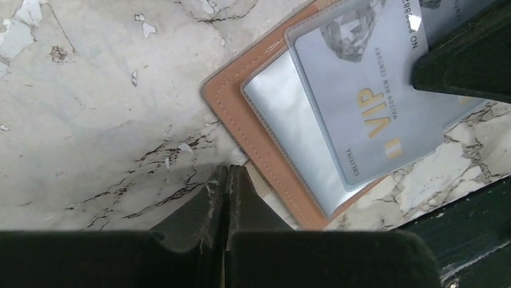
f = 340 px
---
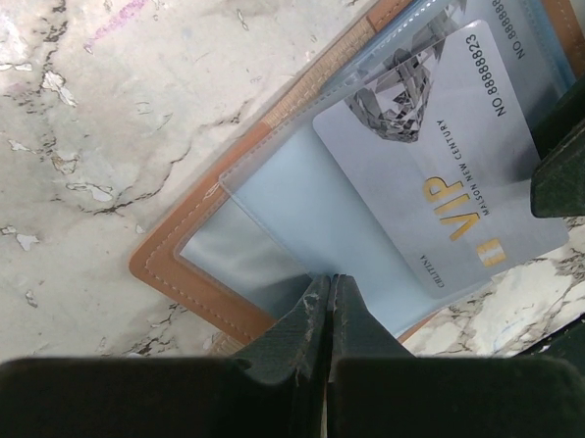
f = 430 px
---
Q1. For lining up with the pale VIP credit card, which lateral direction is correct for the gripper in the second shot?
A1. Right

